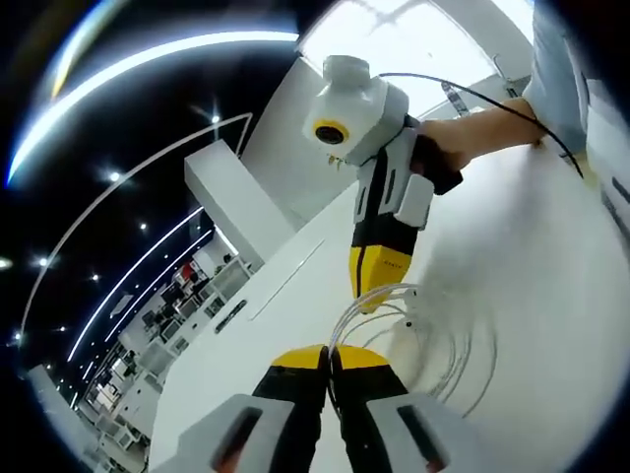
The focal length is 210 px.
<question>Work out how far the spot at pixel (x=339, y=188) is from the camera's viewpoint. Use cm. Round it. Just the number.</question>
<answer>285</answer>
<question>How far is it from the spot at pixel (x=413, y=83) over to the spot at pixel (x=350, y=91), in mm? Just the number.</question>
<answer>2206</answer>
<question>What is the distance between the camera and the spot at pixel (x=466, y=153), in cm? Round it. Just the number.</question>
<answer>15</answer>
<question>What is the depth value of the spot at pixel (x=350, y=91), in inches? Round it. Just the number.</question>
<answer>5</answer>
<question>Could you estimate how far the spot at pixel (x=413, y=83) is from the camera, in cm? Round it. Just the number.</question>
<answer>145</answer>
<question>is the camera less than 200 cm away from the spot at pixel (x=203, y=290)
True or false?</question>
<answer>false</answer>
